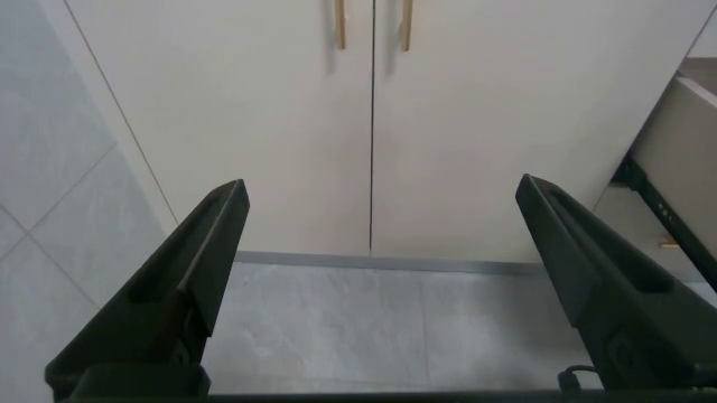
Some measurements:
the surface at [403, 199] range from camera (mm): 607
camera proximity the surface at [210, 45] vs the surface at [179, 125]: surface at [210, 45]
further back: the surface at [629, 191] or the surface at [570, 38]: surface at [629, 191]
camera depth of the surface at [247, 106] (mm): 496
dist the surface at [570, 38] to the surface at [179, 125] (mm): 517
